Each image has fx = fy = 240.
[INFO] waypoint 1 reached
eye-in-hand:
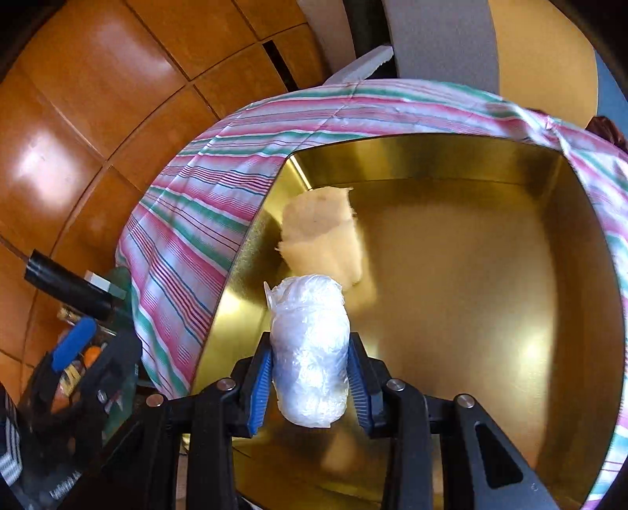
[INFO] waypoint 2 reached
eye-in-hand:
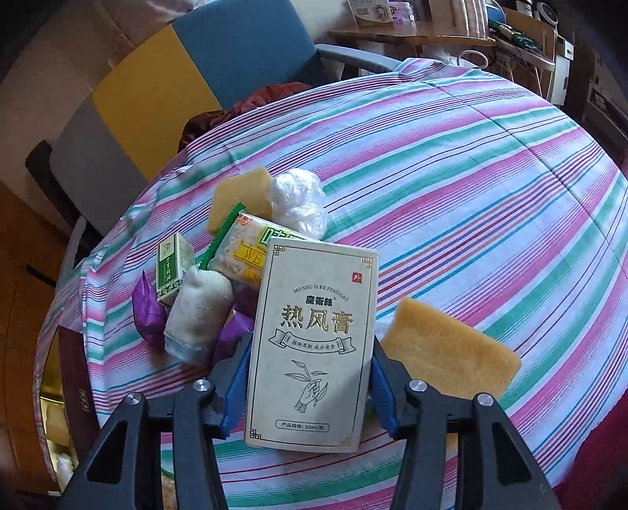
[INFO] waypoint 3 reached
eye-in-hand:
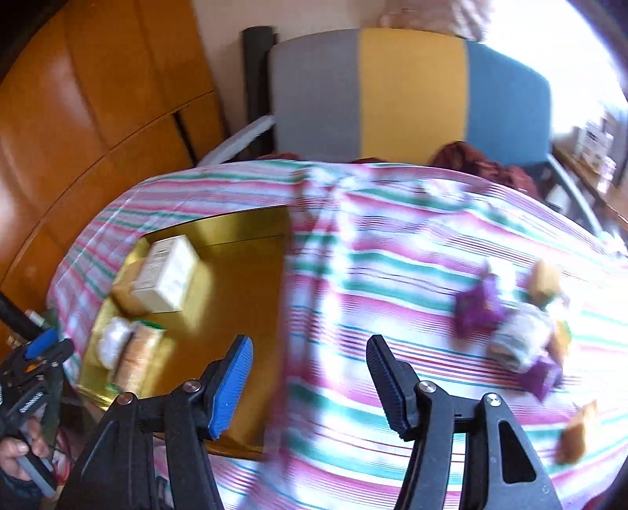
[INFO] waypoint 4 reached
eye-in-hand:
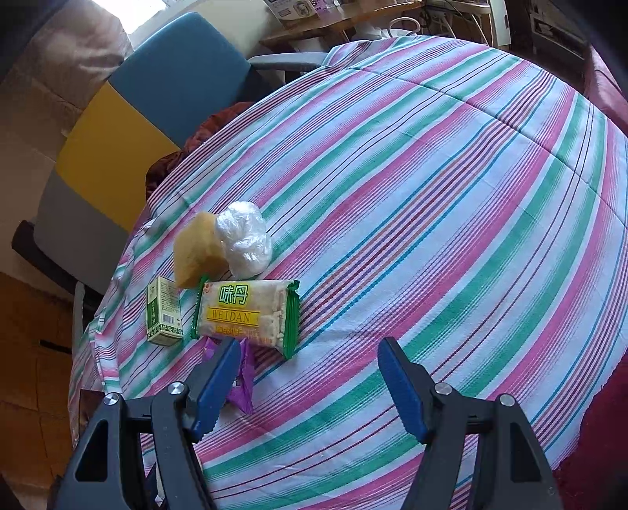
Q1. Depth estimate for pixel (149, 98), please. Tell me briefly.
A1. The depth is 0.482 metres.

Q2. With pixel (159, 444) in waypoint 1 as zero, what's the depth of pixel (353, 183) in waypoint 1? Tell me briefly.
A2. by 0.185 metres

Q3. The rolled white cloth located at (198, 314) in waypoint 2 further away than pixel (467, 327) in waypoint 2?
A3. yes

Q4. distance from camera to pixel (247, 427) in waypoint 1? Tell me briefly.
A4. Looks like 0.062 metres.

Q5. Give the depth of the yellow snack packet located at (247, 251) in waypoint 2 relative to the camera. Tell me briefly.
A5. About 0.164 metres.

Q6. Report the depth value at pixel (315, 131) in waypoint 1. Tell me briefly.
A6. Depth: 0.318 metres.

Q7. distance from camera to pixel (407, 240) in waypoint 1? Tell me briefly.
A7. Its depth is about 0.180 metres.

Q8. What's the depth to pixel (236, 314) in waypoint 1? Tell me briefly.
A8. Looks like 0.171 metres.

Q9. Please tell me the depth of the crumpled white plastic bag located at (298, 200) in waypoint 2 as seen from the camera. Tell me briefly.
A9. Its depth is about 0.179 metres.

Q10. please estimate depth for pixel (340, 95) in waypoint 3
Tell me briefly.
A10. Its depth is about 0.688 metres.

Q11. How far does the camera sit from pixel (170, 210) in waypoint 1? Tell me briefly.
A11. That's 0.393 metres.

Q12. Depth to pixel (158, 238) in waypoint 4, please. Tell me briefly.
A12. Maybe 0.303 metres.

